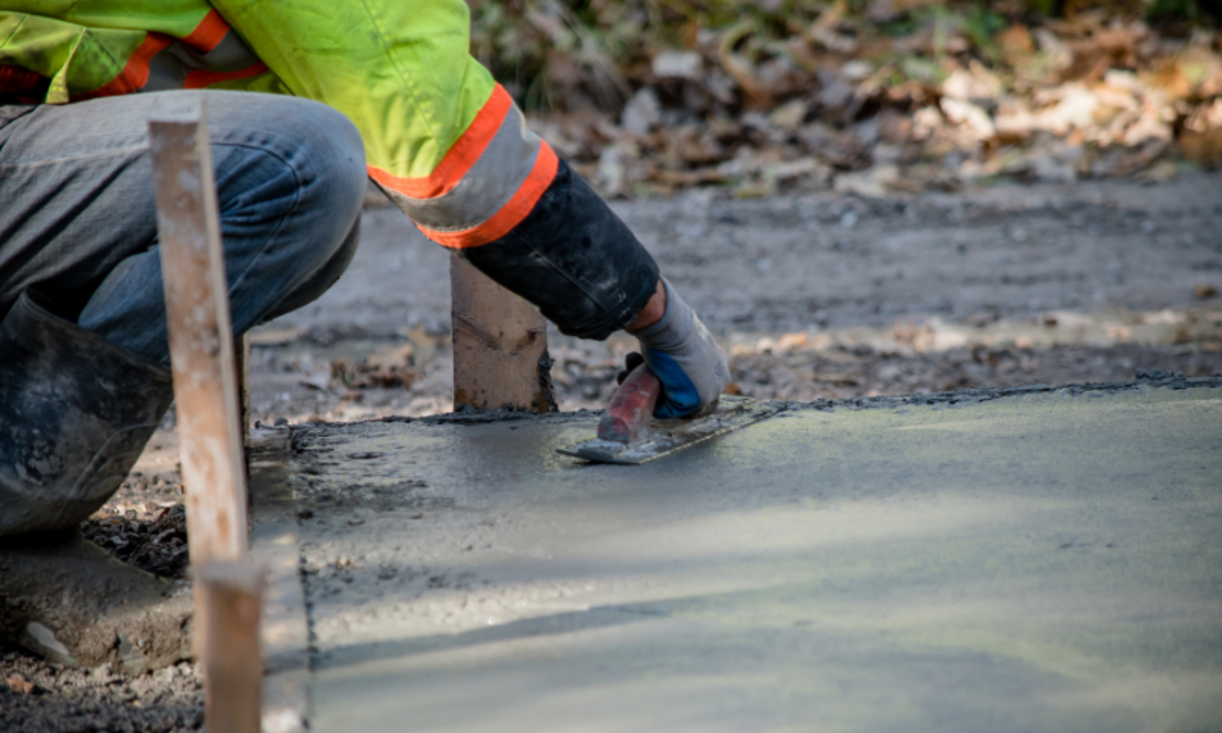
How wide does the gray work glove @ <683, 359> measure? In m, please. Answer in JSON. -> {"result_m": 0.11}
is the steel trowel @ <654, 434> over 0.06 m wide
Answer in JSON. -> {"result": true}
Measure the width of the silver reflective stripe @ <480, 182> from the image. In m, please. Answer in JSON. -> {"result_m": 0.05}
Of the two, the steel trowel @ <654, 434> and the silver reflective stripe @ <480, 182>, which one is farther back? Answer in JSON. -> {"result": "steel trowel"}
